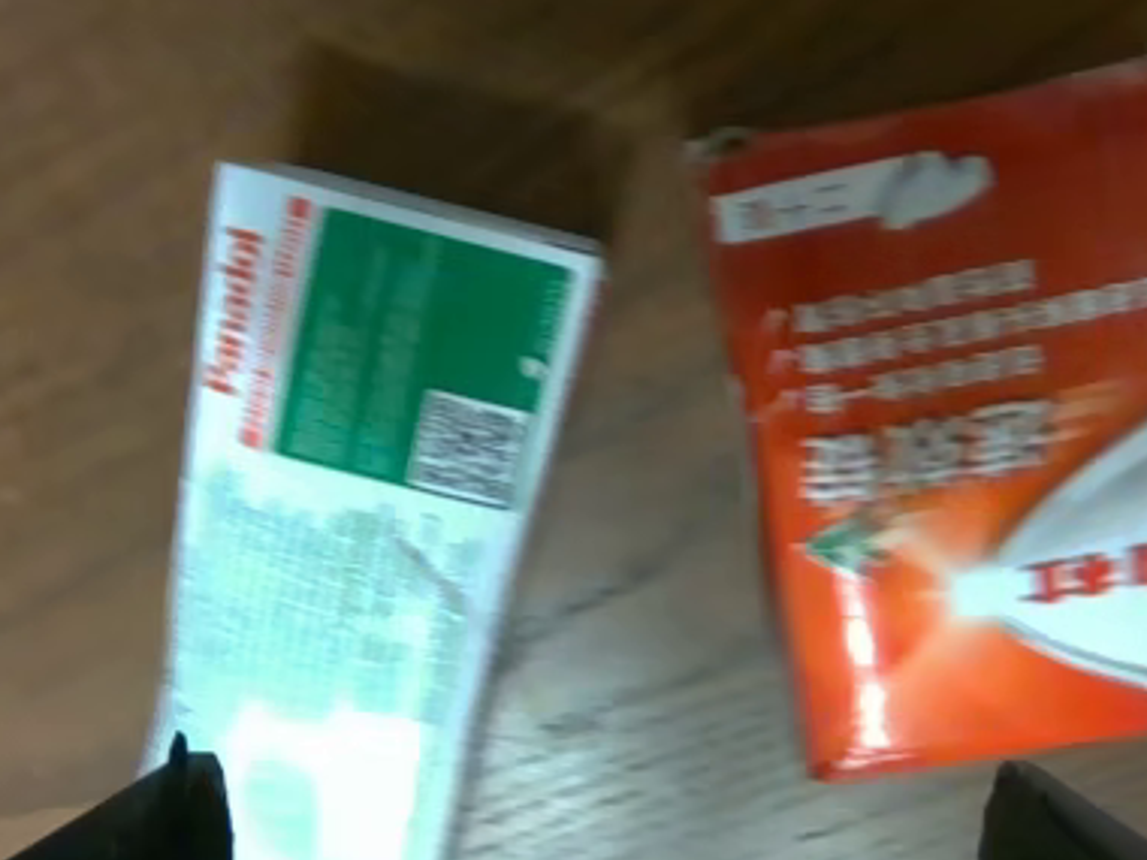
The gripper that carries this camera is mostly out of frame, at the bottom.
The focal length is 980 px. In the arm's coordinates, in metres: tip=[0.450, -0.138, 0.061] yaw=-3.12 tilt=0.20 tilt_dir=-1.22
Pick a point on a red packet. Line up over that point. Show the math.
Red packet: at (1018, 261)
Going straight down, the gripper lands at: (634, 587)
Gap right in the picture ≈ 0.045 m
Gap up in the picture ≈ 0.055 m
Picture right, in the arm's axes = (cos(yaw), sin(yaw)) = (cos(-3.12), sin(-3.12)) = (-1.000, -0.022)
Picture up, in the arm's axes = (-sin(yaw), cos(yaw)) = (0.022, -1.000)
Move = gap right * picture right + gap up * picture up = 0.045 * (-1.000, -0.022) + 0.055 * (0.022, -1.000) = (-0.044, -0.056) m
New position = tip + move = (0.450, -0.138) + (-0.044, -0.056) = (0.406, -0.194) m
Distance to move = sqrt((-0.044)^2 + (-0.056)^2) = 0.071 m
Lined up already (within 0.02 m)? 0.071 >= 0.02, so no
